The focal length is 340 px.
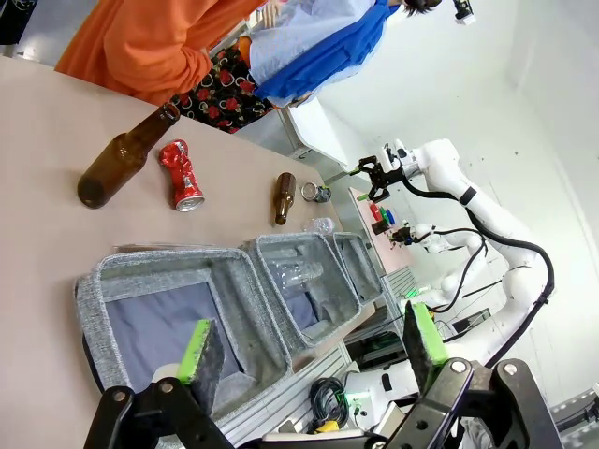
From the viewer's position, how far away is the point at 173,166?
1.847ft

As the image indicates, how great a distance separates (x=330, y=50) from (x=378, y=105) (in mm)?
2368

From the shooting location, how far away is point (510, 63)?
298.2 centimetres

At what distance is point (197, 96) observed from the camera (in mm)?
1249

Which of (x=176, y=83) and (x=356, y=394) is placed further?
(x=356, y=394)

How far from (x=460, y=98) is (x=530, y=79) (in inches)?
35.74

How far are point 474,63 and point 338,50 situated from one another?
2691 millimetres

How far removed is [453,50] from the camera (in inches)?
105.72

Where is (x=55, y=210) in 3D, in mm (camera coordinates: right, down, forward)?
(-314, -24, 359)

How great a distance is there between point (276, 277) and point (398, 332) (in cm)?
154.4

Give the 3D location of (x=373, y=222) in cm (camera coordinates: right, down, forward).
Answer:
(50.4, -5.0, 226.8)

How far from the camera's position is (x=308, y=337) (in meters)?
0.674

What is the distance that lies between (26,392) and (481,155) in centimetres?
390.5

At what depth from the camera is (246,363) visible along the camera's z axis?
529 mm

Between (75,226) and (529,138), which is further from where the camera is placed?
(529,138)

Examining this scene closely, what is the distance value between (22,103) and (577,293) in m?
3.943

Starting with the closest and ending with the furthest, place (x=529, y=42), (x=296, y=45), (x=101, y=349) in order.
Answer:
(x=101, y=349), (x=296, y=45), (x=529, y=42)

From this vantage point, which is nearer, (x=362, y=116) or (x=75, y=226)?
(x=75, y=226)

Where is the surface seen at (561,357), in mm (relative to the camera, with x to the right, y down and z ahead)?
(2621, 1286, 2509)

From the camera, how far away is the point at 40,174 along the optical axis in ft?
1.156

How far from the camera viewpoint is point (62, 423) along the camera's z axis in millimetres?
256

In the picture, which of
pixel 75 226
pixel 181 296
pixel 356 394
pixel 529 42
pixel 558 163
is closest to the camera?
pixel 75 226

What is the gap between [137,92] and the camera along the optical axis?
0.579 m
